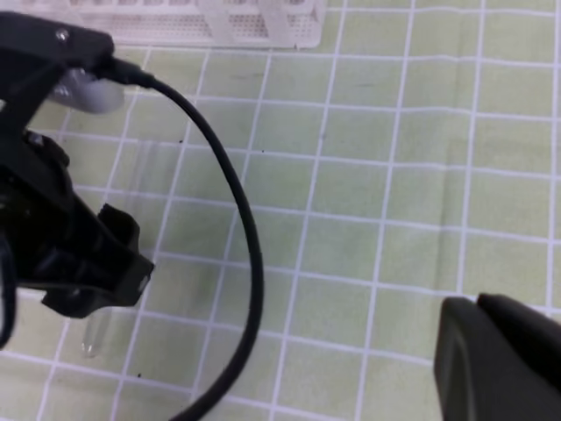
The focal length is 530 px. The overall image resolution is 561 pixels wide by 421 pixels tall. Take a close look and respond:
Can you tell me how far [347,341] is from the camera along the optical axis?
0.31 m

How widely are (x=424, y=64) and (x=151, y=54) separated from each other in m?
0.20

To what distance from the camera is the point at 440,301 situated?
0.30 meters

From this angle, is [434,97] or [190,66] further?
[190,66]

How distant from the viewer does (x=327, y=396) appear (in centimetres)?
30.0

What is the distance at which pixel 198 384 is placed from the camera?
0.32 metres

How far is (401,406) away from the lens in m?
0.29

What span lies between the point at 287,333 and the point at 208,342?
0.05m

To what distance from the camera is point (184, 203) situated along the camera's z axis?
0.36 metres

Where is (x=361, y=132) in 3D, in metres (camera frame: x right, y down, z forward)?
(0.059, -0.060, 0.348)

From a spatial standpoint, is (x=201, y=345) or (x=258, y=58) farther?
(x=258, y=58)

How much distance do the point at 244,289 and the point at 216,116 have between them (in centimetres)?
12.7

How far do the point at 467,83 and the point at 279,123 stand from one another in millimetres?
124

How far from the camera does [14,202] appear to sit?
0.694ft

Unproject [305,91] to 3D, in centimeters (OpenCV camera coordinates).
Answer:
(2.4, -9.1, 36.6)

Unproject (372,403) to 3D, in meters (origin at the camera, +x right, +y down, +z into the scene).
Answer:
(0.056, 0.098, 0.294)

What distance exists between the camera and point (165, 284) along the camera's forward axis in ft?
1.11

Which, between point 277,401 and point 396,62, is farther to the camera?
point 396,62

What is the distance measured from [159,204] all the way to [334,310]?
0.451 ft

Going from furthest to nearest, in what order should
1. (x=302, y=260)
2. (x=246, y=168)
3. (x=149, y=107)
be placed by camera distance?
(x=149, y=107)
(x=246, y=168)
(x=302, y=260)

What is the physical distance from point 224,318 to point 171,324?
0.03 metres

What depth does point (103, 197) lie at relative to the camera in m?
0.37

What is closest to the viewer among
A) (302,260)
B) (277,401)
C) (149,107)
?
(277,401)
